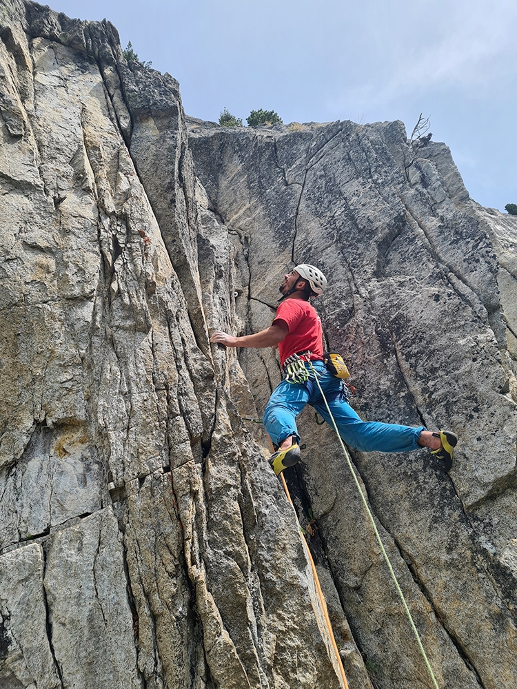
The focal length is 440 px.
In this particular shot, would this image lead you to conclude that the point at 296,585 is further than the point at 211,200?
No

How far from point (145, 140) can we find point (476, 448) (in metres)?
6.56

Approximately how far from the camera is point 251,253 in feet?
30.7

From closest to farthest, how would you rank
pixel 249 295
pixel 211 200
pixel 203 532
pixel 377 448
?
pixel 203 532 < pixel 377 448 < pixel 249 295 < pixel 211 200

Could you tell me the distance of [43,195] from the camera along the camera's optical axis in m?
5.48

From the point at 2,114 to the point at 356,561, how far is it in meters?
7.14

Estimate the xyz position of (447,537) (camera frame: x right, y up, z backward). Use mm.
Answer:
(2168, -2216, -5047)

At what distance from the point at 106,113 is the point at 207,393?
4966 mm

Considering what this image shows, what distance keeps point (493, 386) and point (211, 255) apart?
15.3 feet

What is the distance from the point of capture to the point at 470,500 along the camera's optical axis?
5.10 m

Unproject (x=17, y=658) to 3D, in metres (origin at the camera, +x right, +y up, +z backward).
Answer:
(-1.88, -2.45, -3.44)

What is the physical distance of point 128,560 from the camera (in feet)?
13.0

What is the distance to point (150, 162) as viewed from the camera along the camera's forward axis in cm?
684

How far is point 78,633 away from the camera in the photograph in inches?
143

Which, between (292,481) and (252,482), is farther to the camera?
(292,481)

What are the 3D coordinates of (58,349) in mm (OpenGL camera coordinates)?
(-2165, -56, -4762)

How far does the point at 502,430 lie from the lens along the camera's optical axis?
5219 mm

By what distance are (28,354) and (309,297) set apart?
4.22 m

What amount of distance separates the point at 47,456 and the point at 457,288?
19.6 ft

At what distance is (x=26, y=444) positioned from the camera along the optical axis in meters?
4.33

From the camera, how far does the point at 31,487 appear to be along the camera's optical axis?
13.7ft

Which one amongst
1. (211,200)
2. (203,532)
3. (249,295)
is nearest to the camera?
(203,532)
